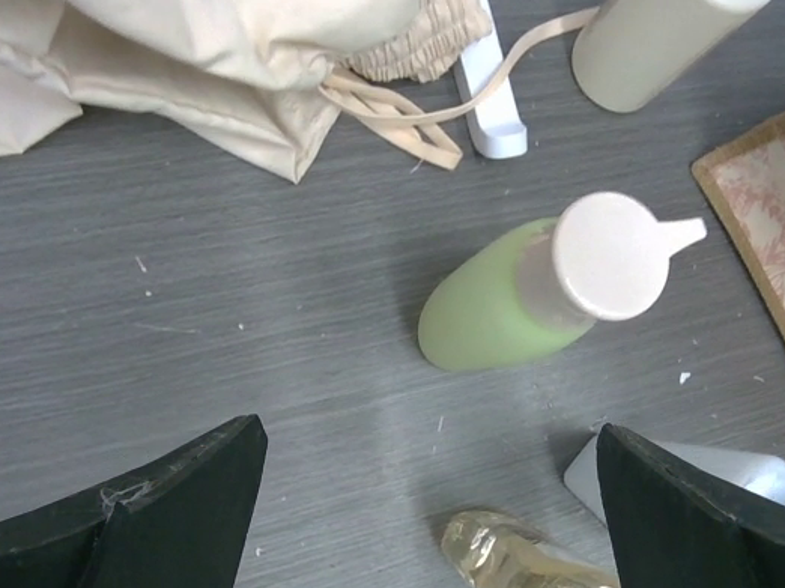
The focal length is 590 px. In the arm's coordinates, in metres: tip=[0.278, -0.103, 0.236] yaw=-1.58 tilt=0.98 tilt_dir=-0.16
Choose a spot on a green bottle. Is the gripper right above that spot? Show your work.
Green bottle: pixel (582, 266)
Where the gripper would land: (351, 417)
Error right in the picture ~ 0.065 m
Error up in the picture ~ 0.058 m
Picture right, in the arm's axes = (cos(yaw), sin(yaw)) = (cos(-1.58), sin(-1.58)) = (-0.009, -1.000)
Picture up, in the arm's axes = (-sin(yaw), cos(yaw)) = (1.000, -0.009)
Move = error right * picture right + error up * picture up = 0.065 * (-0.009, -1.000) + 0.058 * (1.000, -0.009) = (0.057, -0.066) m
Target = tip + move = (0.278, -0.103) + (0.057, -0.066) = (0.335, -0.169) m
Distance to move = sqrt(0.057**2 + (-0.066)**2) = 0.087 m
Lined up (within 0.02 m)? 0.087 >= 0.02, so no
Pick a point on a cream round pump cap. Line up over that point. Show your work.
Cream round pump cap: pixel (612, 251)
Where the gripper would land: (351, 417)
Error right in the picture ~ 0.077 m
Error up in the picture ~ 0.064 m
Picture right, in the arm's axes = (cos(yaw), sin(yaw)) = (cos(-1.58), sin(-1.58)) = (-0.009, -1.000)
Picture up, in the arm's axes = (-sin(yaw), cos(yaw)) = (1.000, -0.009)
Move = error right * picture right + error up * picture up = 0.077 * (-0.009, -1.000) + 0.064 * (1.000, -0.009) = (0.063, -0.078) m
Target = tip + move = (0.278, -0.103) + (0.063, -0.078) = (0.341, -0.181) m
Distance to move = sqrt(0.063**2 + (-0.078)**2) = 0.100 m
Lined up before the move (within 0.02 m)? 0.100 >= 0.02, so no
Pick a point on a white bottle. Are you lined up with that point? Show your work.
White bottle: pixel (636, 45)
Where the gripper would land: (351, 417)
Error right in the picture ~ 0.160 m
Error up in the picture ~ 0.228 m
Picture right, in the arm's axes = (cos(yaw), sin(yaw)) = (cos(-1.58), sin(-1.58)) = (-0.009, -1.000)
Picture up, in the arm's axes = (-sin(yaw), cos(yaw)) = (1.000, -0.009)
Move = error right * picture right + error up * picture up = 0.160 * (-0.009, -1.000) + 0.228 * (1.000, -0.009) = (0.227, -0.162) m
Target = tip + move = (0.278, -0.103) + (0.227, -0.162) = (0.505, -0.265) m
Distance to move = sqrt(0.227**2 + (-0.162)**2) = 0.279 m
Lined up (within 0.02 m)? 0.279 >= 0.02, so no
